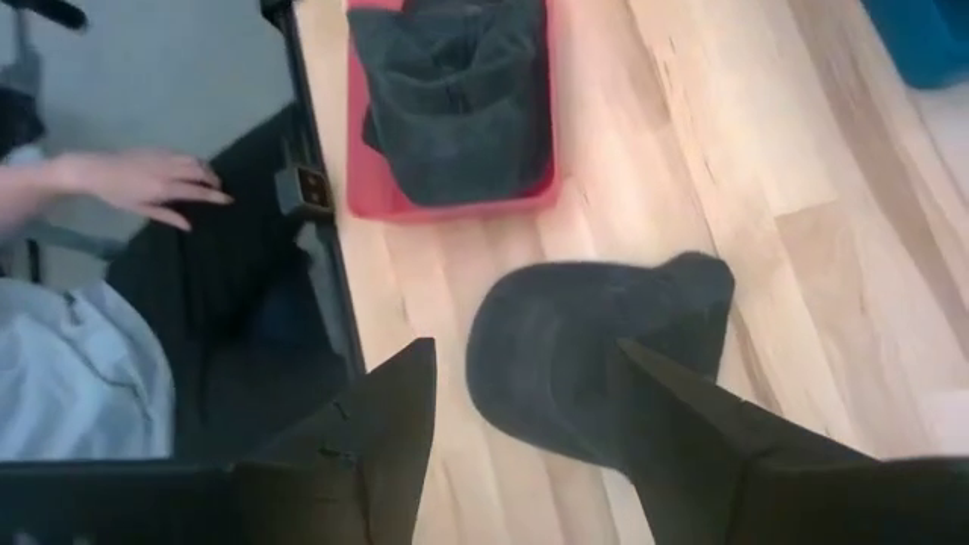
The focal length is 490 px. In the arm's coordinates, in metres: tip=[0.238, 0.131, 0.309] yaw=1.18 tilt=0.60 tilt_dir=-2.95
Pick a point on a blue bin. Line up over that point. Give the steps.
Blue bin: at (924, 24)
Going straight down, the gripper lands at: (627, 344)
Offset right in the image ≈ 0.199 m
Offset up in the image ≈ 0.208 m
Image right, in the arm's axes = (cos(yaw), sin(yaw)) = (cos(1.18), sin(1.18)) = (0.381, 0.925)
Image up, in the arm's axes = (-sin(yaw), cos(yaw)) = (-0.925, 0.381)
Move = offset right × image right + offset up × image up = 0.199 × (0.381, 0.925) + 0.208 × (-0.925, 0.381) = (-0.117, 0.263) m
New position = tip + move = (0.238, 0.131) + (-0.117, 0.263) = (0.121, 0.394) m
Distance to move = √((-0.117)² + 0.263²) = 0.288 m
Lined up to begin with (within 0.02 m)? 0.288 ≥ 0.02, so no
